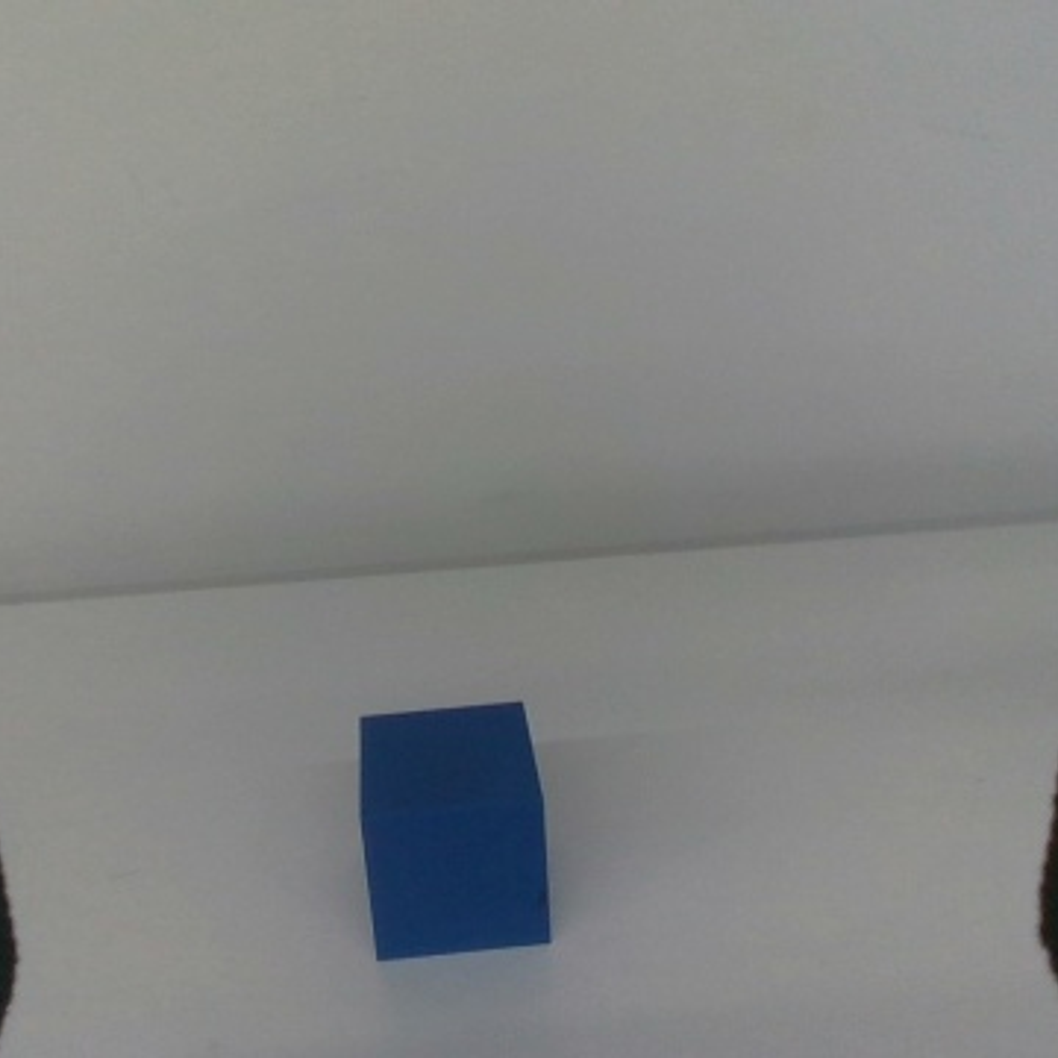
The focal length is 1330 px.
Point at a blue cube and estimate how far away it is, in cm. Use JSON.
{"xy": [454, 833], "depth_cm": 35.5}
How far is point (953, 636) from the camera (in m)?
0.518
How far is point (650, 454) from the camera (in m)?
0.623
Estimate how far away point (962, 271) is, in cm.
59.8
